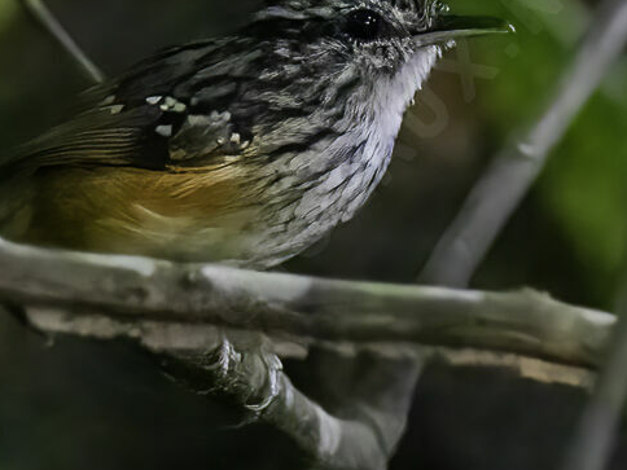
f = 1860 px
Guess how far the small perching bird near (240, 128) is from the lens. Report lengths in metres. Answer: 0.339 m from the camera.
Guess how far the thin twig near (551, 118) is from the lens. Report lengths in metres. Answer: 0.371 m from the camera.
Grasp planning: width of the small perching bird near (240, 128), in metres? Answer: Around 0.043 m across.
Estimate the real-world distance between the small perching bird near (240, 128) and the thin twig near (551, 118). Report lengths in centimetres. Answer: Somewhere around 6.7 cm.
